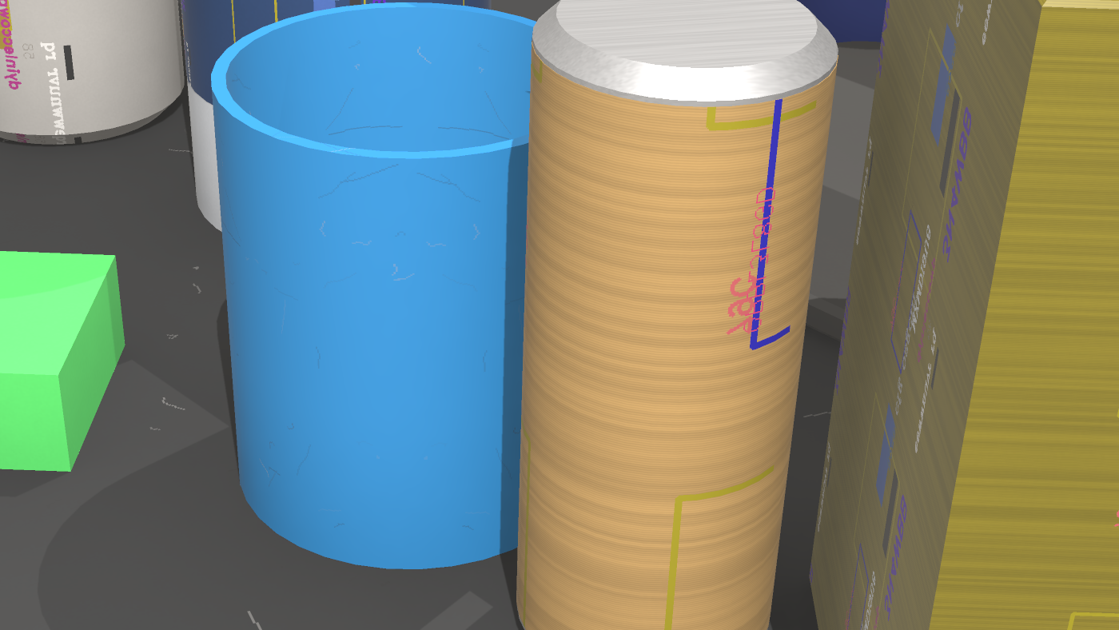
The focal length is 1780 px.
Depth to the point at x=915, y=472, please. 28 centimeters
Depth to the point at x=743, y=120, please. 29 centimeters
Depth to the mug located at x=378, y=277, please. 35 centimeters
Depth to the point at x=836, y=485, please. 36 centimeters
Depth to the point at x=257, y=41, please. 39 centimeters
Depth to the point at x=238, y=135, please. 35 centimeters
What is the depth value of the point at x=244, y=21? 47 centimeters
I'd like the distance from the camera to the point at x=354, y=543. 38 centimeters
